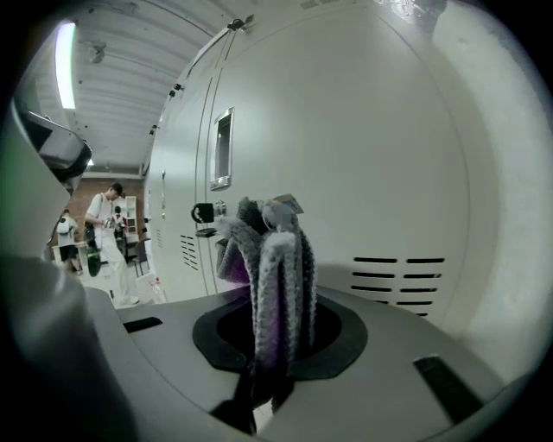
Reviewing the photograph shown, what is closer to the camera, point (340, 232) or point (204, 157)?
point (340, 232)

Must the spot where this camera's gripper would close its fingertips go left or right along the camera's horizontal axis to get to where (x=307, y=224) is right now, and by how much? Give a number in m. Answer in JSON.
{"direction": "right", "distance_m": 0.027}

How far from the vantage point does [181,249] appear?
0.748ft

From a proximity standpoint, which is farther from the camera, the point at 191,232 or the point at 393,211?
the point at 191,232

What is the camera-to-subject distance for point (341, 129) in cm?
7.6

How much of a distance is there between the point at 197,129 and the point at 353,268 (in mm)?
288

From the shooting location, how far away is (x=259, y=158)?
4.44 inches

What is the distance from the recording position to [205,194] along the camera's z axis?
163 millimetres

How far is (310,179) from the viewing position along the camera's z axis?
9.1cm

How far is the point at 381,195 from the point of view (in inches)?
2.72

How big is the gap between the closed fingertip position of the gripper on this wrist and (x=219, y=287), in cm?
10.8

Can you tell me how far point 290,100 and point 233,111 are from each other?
8.1 centimetres

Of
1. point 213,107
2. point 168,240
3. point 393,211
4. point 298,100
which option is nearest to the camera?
point 393,211

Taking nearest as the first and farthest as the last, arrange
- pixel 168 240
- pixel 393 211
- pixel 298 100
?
pixel 393 211
pixel 298 100
pixel 168 240

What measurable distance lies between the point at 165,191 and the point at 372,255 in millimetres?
430

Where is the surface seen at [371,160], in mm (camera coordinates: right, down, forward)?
(59, -39, 70)

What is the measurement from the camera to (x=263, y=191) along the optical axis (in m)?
0.113

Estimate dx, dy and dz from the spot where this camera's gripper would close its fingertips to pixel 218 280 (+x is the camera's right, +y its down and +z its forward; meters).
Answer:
(-0.082, 0.034, 0.059)

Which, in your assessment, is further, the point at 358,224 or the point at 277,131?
the point at 277,131

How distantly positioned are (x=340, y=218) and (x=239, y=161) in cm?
11.1

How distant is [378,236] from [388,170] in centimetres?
4.3

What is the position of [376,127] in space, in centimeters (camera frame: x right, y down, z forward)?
(6.4, -6.2, 6.4)

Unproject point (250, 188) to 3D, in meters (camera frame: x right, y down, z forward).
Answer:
(-0.029, -0.030, 0.121)

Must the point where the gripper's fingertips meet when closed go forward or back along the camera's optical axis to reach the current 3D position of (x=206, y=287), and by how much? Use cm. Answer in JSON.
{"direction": "forward", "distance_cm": 8.2}

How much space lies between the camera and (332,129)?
0.261ft

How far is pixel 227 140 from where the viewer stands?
0.135 meters

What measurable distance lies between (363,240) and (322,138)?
0.077 meters
